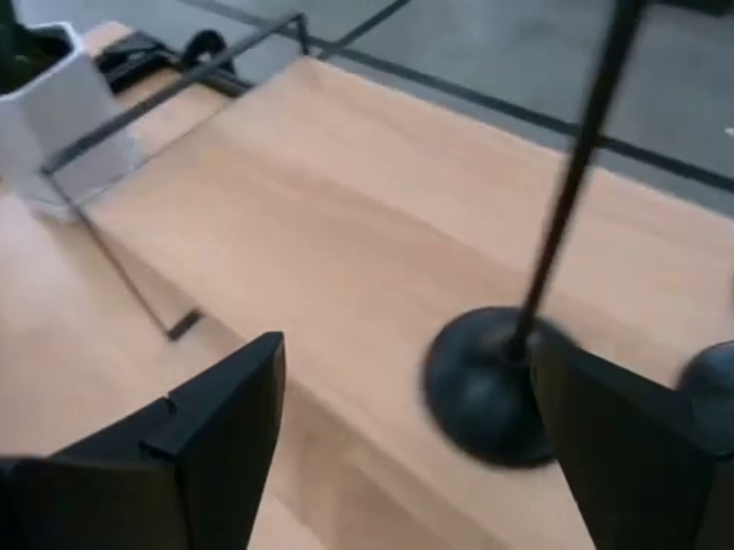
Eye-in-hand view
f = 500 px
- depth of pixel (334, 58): 88.8 in
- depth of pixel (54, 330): 16.5 in
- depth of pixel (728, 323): 8.2 in
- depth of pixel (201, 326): 16.1 in
